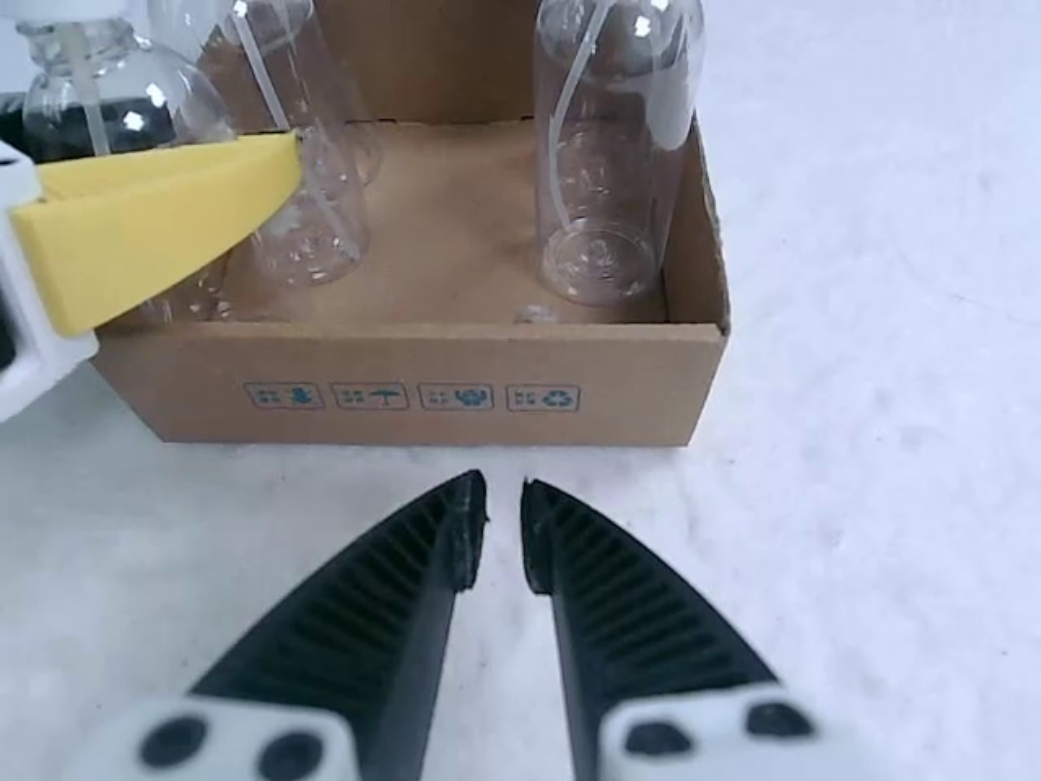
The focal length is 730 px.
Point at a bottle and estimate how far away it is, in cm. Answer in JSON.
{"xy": [615, 61], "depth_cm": 18.2}
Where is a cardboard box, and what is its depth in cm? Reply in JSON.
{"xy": [410, 350], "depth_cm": 17.6}
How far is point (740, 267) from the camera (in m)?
0.262
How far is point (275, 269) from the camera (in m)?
0.243
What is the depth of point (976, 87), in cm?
32.7
